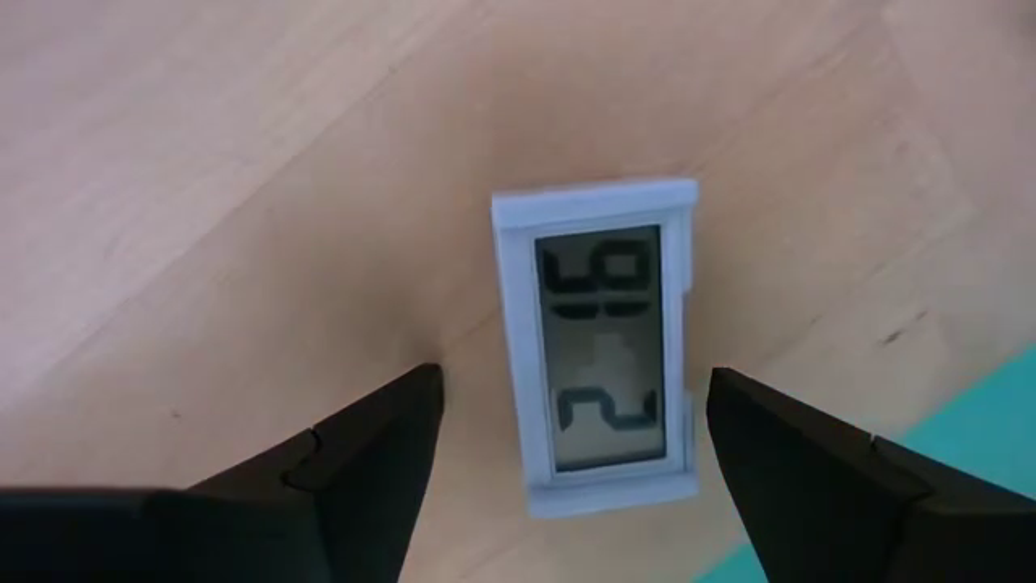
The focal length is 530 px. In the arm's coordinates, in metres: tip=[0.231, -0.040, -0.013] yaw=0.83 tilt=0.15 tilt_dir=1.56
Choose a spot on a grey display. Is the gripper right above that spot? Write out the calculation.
Grey display: pixel (602, 350)
Where the gripper would land: (571, 388)
Error right in the image: about 0.003 m
Error up in the image: about 0.011 m
Image right, in the arm's axes = (cos(yaw), sin(yaw)) = (cos(0.83), sin(0.83)) = (0.675, 0.738)
Image up, in the arm's axes = (-sin(yaw), cos(yaw)) = (-0.738, 0.675)
Move = error right * image right + error up * image up = 0.003 * (0.675, 0.738) + 0.011 * (-0.738, 0.675) = (-0.006, 0.010) m
Target = tip + move = (0.231, -0.040) + (-0.006, 0.010) = (0.225, -0.030) m
Length of the move = sqrt((-0.006)^2 + 0.010^2) = 0.012 m
Lined up (within 0.02 m)? 0.012 < 0.02, so yes
